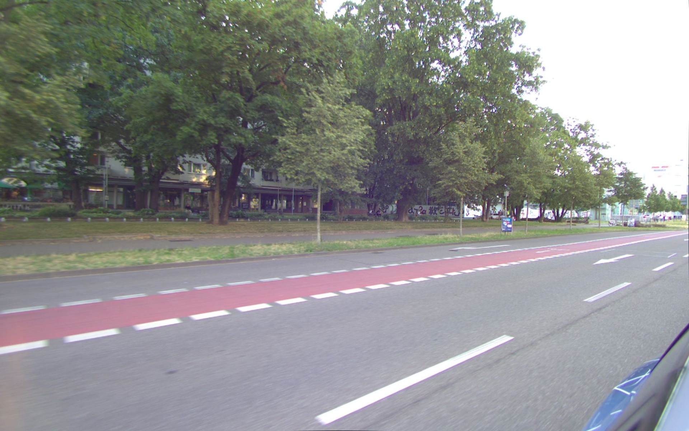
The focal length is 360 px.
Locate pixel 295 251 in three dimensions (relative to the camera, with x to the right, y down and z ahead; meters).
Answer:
(-1.53, 1.32, 12.32)

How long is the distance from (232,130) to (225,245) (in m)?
4.85

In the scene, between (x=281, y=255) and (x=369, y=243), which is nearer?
(x=281, y=255)

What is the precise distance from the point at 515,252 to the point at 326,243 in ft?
24.8

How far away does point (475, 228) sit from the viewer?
28926 millimetres

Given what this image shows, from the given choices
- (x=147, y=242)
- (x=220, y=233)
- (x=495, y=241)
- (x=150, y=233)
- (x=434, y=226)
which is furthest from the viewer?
(x=434, y=226)

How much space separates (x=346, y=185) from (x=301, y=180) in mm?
2657

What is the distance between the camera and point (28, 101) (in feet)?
28.1

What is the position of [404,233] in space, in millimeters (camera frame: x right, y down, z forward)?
(4048, 1321, 22177)

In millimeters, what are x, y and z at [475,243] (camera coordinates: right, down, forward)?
(6882, 1583, 18082)

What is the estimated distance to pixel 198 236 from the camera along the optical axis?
15627mm

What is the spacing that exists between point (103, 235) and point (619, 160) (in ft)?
187

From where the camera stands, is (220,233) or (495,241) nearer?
(220,233)

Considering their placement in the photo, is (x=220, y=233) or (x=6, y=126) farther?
(x=220, y=233)

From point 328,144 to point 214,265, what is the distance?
622 cm

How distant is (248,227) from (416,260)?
1037 cm

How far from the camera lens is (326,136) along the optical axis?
13.4 m

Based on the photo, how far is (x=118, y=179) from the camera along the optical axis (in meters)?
44.7

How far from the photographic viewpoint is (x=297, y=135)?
14.3m

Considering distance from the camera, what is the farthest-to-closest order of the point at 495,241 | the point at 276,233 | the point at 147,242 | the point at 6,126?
1. the point at 495,241
2. the point at 276,233
3. the point at 147,242
4. the point at 6,126

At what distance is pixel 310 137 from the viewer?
1448 cm

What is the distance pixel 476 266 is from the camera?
1010 cm

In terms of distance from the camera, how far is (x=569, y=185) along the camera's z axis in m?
32.8
